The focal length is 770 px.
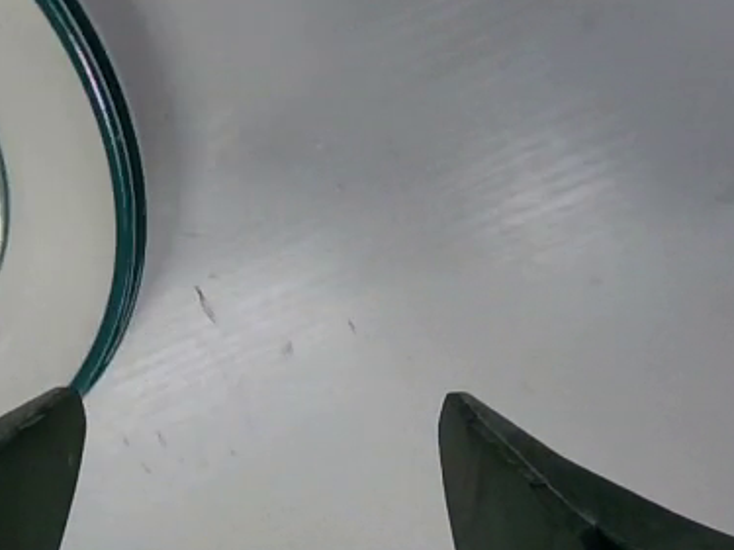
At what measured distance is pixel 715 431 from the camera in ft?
0.83

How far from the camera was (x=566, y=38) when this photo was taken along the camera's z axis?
190mm

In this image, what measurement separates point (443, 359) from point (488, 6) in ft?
0.32

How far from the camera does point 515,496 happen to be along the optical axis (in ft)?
0.33

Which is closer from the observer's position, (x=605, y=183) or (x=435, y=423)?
(x=605, y=183)

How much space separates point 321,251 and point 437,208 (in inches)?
1.28

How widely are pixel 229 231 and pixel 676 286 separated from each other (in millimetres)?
127

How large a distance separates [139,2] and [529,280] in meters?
0.12

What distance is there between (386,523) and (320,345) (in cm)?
7.5

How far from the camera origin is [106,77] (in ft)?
0.56

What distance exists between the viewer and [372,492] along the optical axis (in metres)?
0.25

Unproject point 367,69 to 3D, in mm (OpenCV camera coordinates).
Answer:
(0, -49, 188)

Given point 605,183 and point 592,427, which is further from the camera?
point 592,427

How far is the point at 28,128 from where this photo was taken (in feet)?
0.57

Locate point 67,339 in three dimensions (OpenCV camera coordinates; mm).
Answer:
(-83, 18, 206)

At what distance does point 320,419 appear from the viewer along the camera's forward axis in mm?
234

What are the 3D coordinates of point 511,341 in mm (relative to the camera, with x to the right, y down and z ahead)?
(42, 20, 229)

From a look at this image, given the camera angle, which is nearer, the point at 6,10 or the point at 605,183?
the point at 6,10

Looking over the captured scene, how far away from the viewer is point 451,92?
0.19 meters

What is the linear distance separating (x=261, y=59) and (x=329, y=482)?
0.14 meters

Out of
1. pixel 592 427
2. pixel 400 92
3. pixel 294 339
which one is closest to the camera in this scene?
pixel 400 92

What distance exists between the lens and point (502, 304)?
0.22 m

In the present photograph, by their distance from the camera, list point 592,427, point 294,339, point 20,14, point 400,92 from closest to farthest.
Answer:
point 20,14 < point 400,92 < point 294,339 < point 592,427
